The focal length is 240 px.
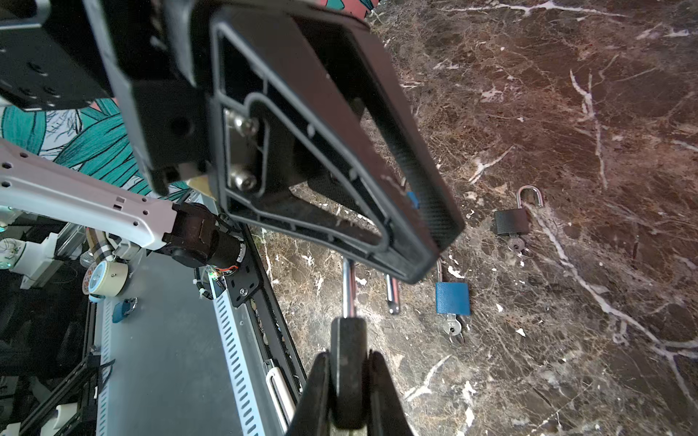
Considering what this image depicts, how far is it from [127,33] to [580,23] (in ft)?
1.74

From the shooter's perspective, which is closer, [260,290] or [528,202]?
[528,202]

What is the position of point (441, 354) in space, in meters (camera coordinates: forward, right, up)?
(0.288, 0.112, -0.141)

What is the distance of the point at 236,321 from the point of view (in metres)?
0.44

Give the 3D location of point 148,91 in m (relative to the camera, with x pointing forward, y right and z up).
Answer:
(0.066, -0.053, 0.034)

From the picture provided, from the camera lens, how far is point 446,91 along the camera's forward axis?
0.41m

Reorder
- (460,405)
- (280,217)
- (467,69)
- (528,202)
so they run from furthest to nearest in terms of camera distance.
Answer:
(467,69) > (528,202) > (460,405) > (280,217)

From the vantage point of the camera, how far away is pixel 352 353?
7.5 cm

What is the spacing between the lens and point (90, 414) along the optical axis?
1.749 feet

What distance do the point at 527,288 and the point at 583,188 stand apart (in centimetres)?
12.7

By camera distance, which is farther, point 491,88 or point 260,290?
point 260,290

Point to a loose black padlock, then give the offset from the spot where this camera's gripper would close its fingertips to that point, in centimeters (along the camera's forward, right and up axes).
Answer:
(512, 222), offset (19.5, 19.8, 5.4)

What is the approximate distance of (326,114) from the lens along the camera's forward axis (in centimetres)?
6.3

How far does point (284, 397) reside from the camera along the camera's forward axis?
0.35 meters

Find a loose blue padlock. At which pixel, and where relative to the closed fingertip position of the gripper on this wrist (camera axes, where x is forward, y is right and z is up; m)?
(452, 298), offset (0.195, 0.126, -0.030)

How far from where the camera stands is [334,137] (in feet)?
0.20

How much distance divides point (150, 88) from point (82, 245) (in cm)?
125.0

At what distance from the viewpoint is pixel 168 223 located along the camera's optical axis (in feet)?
1.19

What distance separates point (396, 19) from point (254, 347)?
2.223ft

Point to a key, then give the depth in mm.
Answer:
(451,328), 287 mm
